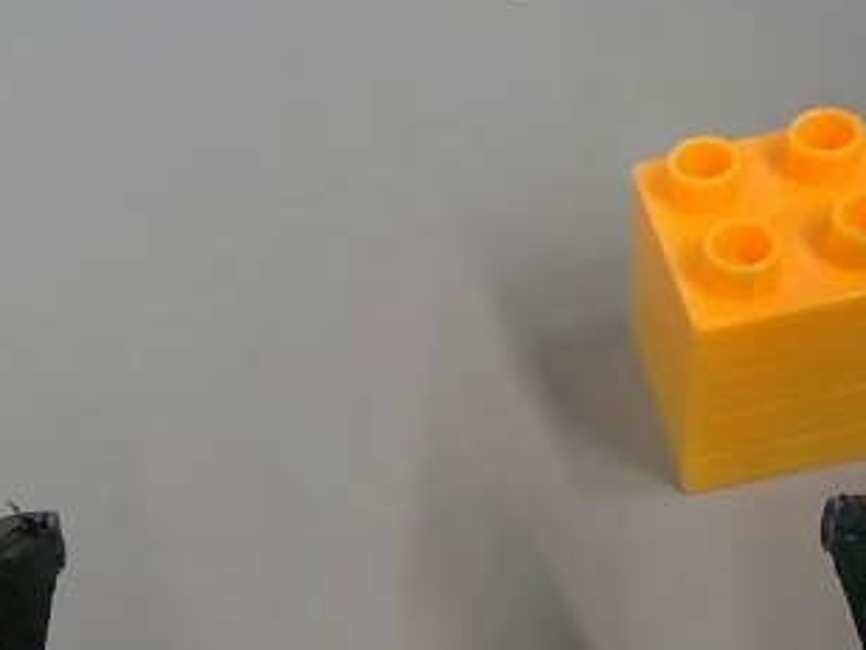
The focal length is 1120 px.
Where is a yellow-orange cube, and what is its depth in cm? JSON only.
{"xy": [788, 291], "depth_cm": 13.0}
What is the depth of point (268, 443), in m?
0.17
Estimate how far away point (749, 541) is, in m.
0.15
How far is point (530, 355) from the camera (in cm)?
17.0
